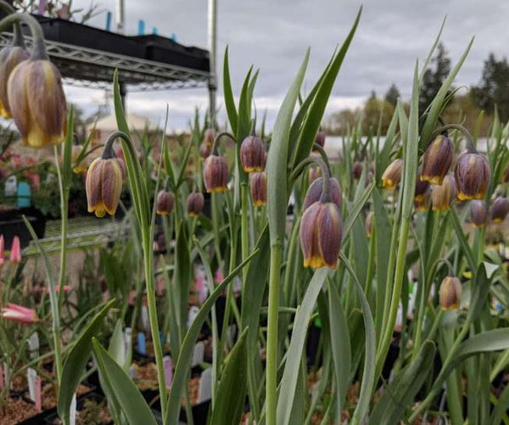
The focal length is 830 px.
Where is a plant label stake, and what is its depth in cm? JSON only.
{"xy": [205, 386], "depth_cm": 124.5}
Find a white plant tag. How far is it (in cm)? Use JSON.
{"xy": [31, 383], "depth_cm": 126.1}
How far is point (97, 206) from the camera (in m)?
0.851
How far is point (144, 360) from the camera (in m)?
1.465
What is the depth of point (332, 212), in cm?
79.4
